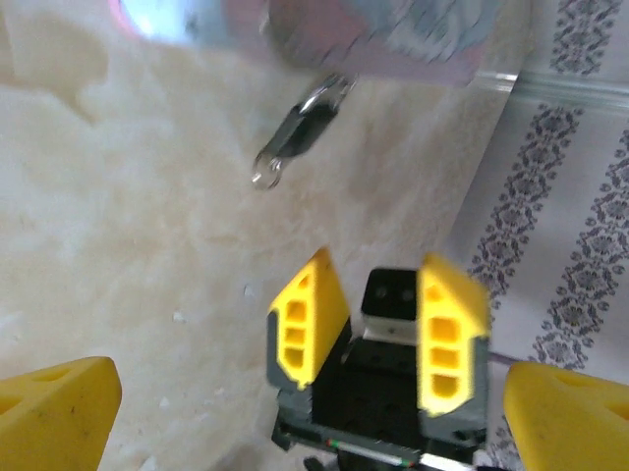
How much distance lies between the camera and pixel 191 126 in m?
0.168

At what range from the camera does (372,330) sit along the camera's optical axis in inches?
10.28

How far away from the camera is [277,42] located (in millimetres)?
93

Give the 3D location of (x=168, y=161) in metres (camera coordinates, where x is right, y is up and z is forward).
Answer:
(-0.061, 0.032, 0.165)

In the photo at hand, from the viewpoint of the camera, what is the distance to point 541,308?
0.602 meters

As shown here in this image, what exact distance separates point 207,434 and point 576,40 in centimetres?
70.6

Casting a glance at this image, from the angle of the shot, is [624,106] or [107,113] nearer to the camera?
[107,113]

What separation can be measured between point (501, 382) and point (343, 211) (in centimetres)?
46.6

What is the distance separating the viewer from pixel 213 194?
19.3 cm

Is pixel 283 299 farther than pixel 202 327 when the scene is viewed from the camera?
No

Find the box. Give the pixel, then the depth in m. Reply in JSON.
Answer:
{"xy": [393, 29], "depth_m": 0.132}

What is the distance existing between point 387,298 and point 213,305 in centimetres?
11.3

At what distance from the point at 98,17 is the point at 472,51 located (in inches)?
6.61

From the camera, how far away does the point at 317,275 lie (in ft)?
0.593

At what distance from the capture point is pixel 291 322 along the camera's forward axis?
0.601ft

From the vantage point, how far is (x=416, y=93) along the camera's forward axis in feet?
1.117

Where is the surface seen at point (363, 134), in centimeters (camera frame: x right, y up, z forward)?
(4.0, 7.6, 29.0)

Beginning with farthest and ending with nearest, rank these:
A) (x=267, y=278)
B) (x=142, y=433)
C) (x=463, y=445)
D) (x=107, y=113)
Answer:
(x=267, y=278) → (x=142, y=433) → (x=463, y=445) → (x=107, y=113)
